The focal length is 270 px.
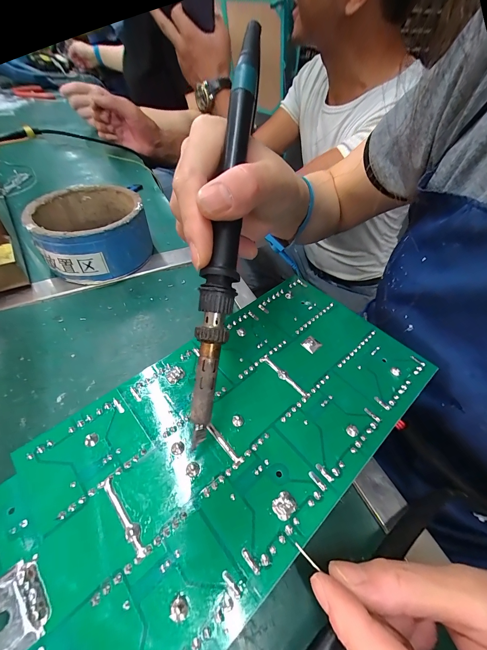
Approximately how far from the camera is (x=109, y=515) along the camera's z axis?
0.454 ft

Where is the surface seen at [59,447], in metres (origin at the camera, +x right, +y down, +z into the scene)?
(-0.106, 0.071, 0.158)

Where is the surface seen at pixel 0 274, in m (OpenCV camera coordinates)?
(-0.251, -0.052, 0.281)

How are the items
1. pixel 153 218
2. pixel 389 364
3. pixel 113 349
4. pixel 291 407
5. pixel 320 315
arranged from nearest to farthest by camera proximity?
pixel 291 407 < pixel 389 364 < pixel 320 315 < pixel 113 349 < pixel 153 218

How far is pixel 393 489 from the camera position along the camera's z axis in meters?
0.193

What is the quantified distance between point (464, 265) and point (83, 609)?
0.280m

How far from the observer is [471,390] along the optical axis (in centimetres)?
19.5

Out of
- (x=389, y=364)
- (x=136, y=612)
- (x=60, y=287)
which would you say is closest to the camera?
(x=136, y=612)

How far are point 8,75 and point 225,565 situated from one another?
4.350ft

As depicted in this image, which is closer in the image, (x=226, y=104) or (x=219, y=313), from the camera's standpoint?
(x=219, y=313)

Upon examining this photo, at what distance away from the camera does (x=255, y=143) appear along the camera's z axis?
155 millimetres

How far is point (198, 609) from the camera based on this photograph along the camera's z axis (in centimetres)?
11.8

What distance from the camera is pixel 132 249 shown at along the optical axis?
1.015 feet

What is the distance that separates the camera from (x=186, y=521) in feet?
0.452

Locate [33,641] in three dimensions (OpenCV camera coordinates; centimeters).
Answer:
(-8.5, 12.8, 11.1)

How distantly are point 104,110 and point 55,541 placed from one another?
0.662 m

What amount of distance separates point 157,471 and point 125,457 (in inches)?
0.80

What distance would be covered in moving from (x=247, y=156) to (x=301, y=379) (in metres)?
0.144

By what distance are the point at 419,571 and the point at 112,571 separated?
0.138 metres

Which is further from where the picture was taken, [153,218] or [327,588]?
[153,218]

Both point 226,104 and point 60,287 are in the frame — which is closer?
point 60,287

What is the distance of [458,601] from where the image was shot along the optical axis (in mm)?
114

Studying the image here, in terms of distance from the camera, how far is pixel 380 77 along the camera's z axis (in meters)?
0.510
